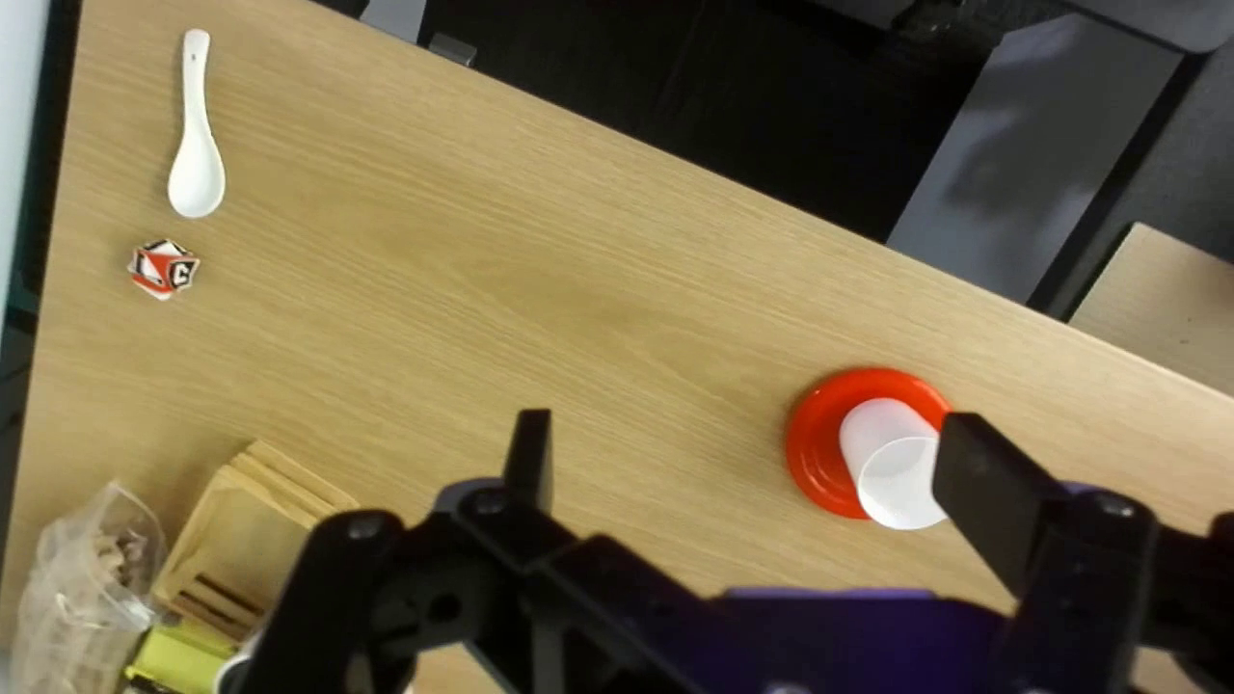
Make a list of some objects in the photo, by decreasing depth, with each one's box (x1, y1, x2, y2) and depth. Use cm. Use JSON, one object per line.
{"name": "wooden box", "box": [153, 441, 358, 643], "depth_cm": 66.3}
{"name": "clear plastic bag", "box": [12, 482, 167, 694], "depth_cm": 63.4}
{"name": "yellow-green object", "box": [124, 620, 235, 694], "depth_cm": 63.4}
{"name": "red plate", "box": [786, 368, 951, 519], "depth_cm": 58.8}
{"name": "red and white die", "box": [128, 239, 201, 301], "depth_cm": 57.3}
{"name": "white cup", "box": [839, 398, 946, 530], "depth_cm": 56.5}
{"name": "white spoon", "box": [168, 29, 226, 218], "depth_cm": 56.1}

